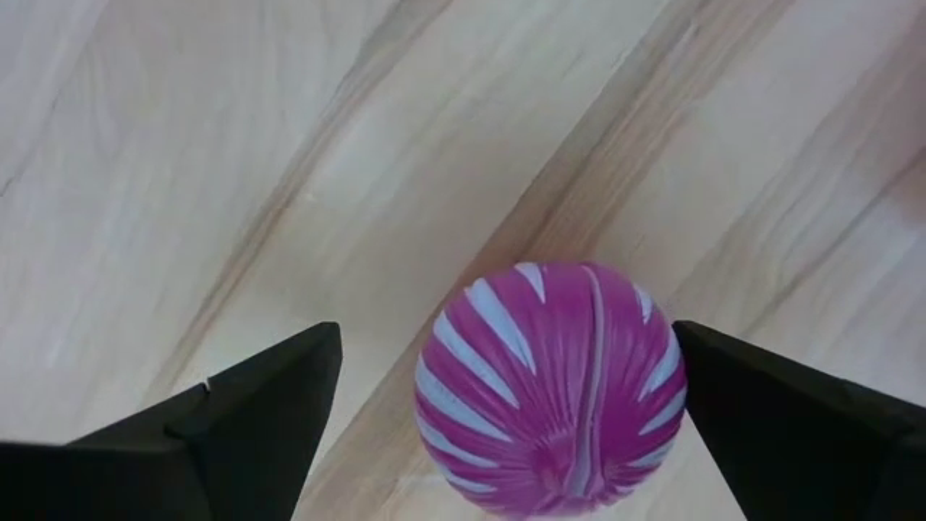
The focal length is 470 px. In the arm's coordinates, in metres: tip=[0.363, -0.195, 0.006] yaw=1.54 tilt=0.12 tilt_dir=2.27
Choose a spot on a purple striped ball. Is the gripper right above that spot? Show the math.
Purple striped ball: pixel (547, 384)
Going straight down, the gripper lands at: (510, 345)
Error right in the picture ~ 0.002 m
Error up in the picture ~ 0.004 m
Picture right, in the arm's axes = (cos(yaw), sin(yaw)) = (cos(1.54), sin(1.54)) = (0.031, 1.000)
Picture up, in the arm's axes = (-sin(yaw), cos(yaw)) = (-1.000, 0.031)
Move = error right * picture right + error up * picture up = 0.002 * (0.031, 1.000) + 0.004 * (-1.000, 0.031) = (-0.004, 0.002) m
Goal = tip + move = (0.363, -0.195) + (-0.004, 0.002) = (0.359, -0.193) m
Length of the move = sqrt((-0.004)**2 + 0.002**2) = 0.004 m
Lined up (within 0.02 m)? 0.004 < 0.02, so yes
